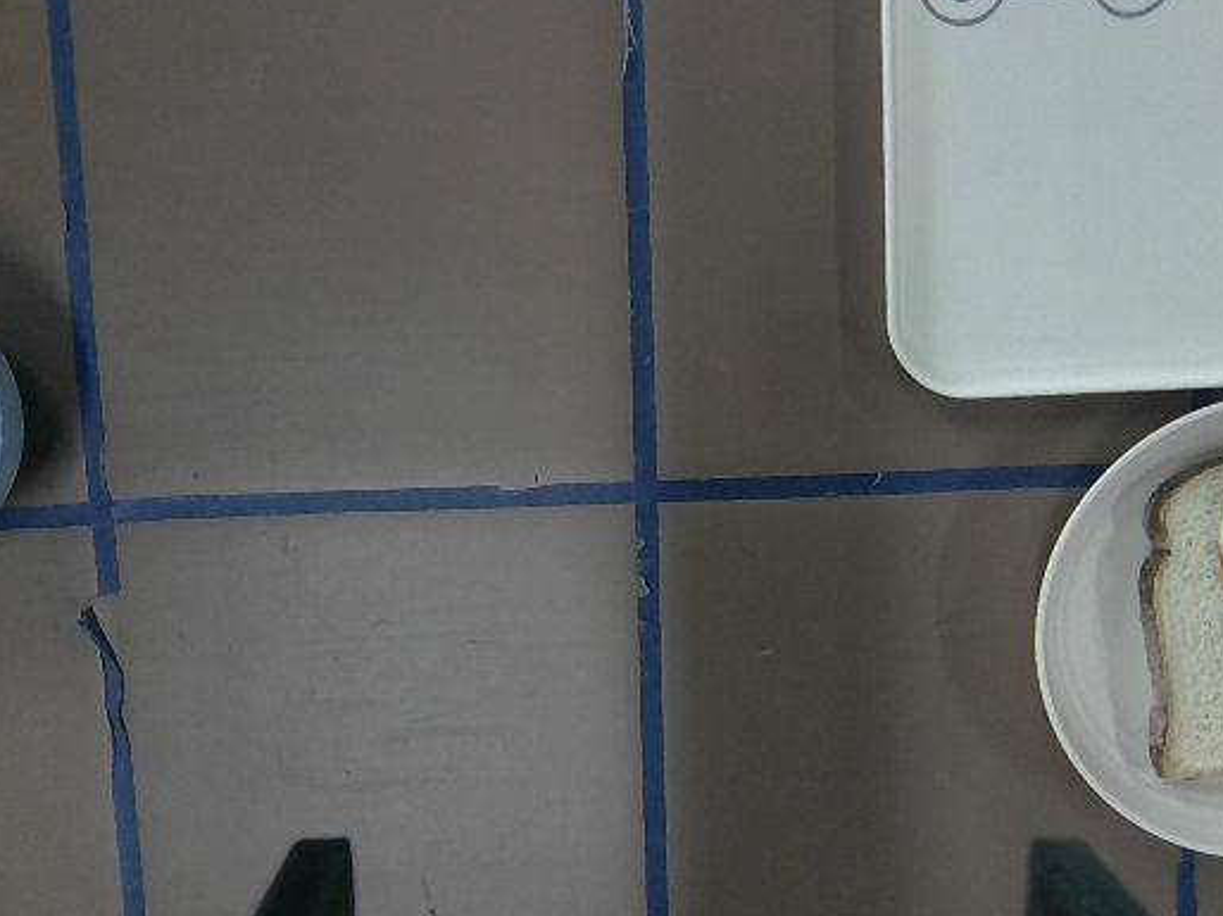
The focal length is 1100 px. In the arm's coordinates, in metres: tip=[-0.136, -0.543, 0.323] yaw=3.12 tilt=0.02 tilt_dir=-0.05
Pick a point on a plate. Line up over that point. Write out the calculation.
Plate: at (1090, 643)
Where the gripper would land: (640, 522)
Offset right in the picture ≈ 0.196 m
Offset up in the picture ≈ -0.054 m
Picture right, in the arm's axes = (cos(yaw), sin(yaw)) = (cos(3.12), sin(3.12)) = (-1.000, 0.022)
Picture up, in the arm's axes = (-sin(yaw), cos(yaw)) = (-0.022, -1.000)
Move = offset right * picture right + offset up * picture up = 0.196 * (-1.000, 0.022) + (-0.054) * (-0.022, -1.000) = (-0.195, 0.058) m
Goal = tip + move = (-0.136, -0.543) + (-0.195, 0.058) = (-0.331, -0.485) m
Length of the move = sqrt((-0.195)^2 + 0.058^2) = 0.203 m
Lined up before moving (within 0.02 m)? 0.203 >= 0.02, so no
